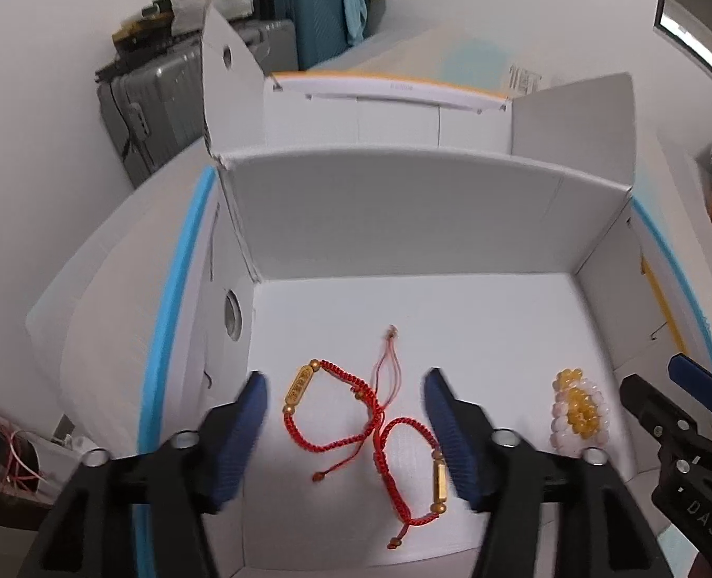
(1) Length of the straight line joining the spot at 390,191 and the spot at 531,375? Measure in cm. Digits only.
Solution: 17.7
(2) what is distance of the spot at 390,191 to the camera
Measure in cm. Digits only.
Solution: 20.0
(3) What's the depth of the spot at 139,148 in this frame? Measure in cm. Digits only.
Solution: 49.8
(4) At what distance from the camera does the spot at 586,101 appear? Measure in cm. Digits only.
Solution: 23.3
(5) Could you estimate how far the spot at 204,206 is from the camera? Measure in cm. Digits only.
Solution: 14.9
